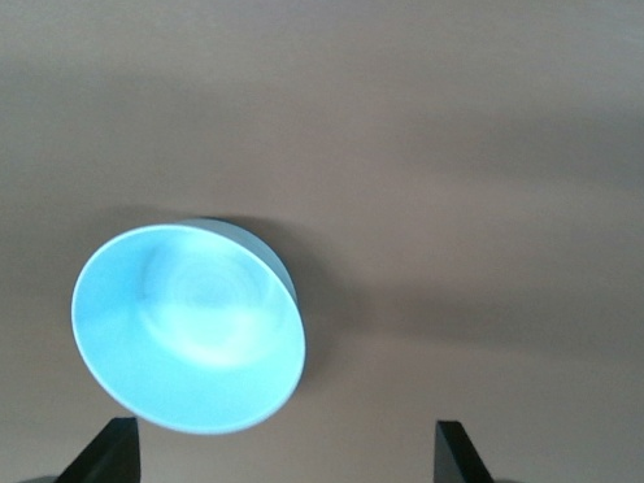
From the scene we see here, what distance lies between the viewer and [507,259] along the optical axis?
26.2 centimetres

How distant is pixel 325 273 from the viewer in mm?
276

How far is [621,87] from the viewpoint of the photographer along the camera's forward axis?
0.749 ft

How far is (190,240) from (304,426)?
0.138m

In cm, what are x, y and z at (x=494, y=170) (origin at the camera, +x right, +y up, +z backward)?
(8.5, 3.5, -24.7)

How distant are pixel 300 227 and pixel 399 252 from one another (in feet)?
0.177

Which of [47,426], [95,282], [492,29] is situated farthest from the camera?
[47,426]

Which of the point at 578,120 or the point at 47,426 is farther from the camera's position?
the point at 47,426

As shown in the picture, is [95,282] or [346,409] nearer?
[95,282]

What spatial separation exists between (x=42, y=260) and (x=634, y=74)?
12.71 inches

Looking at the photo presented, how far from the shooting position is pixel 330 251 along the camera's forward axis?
27.1 centimetres

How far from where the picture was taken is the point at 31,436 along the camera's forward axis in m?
0.341

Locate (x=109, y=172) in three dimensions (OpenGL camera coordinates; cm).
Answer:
(-11.3, 3.7, -26.7)

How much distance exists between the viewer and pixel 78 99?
0.255m

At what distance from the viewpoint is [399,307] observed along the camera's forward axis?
0.912ft

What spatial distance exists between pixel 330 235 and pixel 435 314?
0.074m

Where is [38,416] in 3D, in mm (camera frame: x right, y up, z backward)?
(-190, -117, -333)

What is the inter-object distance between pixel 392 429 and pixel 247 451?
97mm

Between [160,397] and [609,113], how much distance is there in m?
0.273

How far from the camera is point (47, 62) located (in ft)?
0.822

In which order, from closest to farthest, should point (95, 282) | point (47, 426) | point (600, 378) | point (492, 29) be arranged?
point (492, 29) → point (95, 282) → point (600, 378) → point (47, 426)

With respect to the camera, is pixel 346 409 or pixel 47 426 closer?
pixel 346 409

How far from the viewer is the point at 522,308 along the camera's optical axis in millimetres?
271
